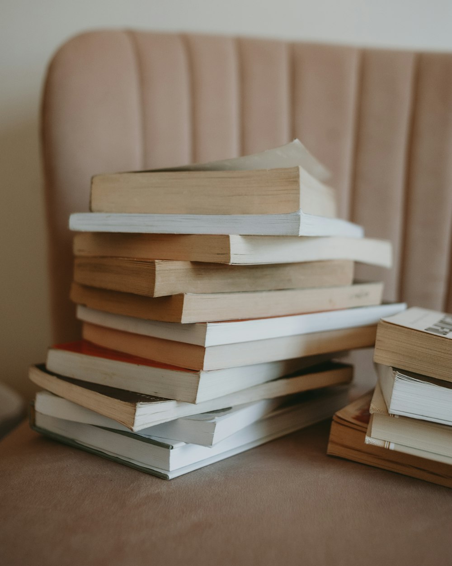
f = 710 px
Operator: At what distance from the camera does the tan book @ column 173, row 410 appear? No need to be exact. Spell it out.
Robot: four hundred seventy-nine millimetres
Operator: I need to know: is the bottom book in stack @ column 183, row 420 over 300 millimetres from the camera? Return a boolean.
Robot: true
Operator: Estimate depth: the stack of books @ column 208, row 313. No need to be exact. Spell it out.
Robot: four hundred ninety-two millimetres
Operator: What's the camera depth reading for the cream colored book @ column 242, row 328? No need to be exact. Spell it out.
Robot: four hundred ninety-seven millimetres
Operator: Tell me the distance between the stack of books @ column 208, row 313 and the tan book @ column 173, row 410. No need to be exact. Spell it out.
Robot: sixty-nine millimetres
Operator: The cream colored book @ column 242, row 328 is how far from the bottom book in stack @ column 183, row 420? No need to be exact. Spell it out.
Robot: seventy-five millimetres
Operator: Less than 900 millimetres between the lens and the top book in stack @ column 221, row 199? Return a boolean.
Robot: true
Operator: Give me the depth of the point at column 269, row 328. No need to be exact. Spell it out.
Robot: five hundred fourteen millimetres
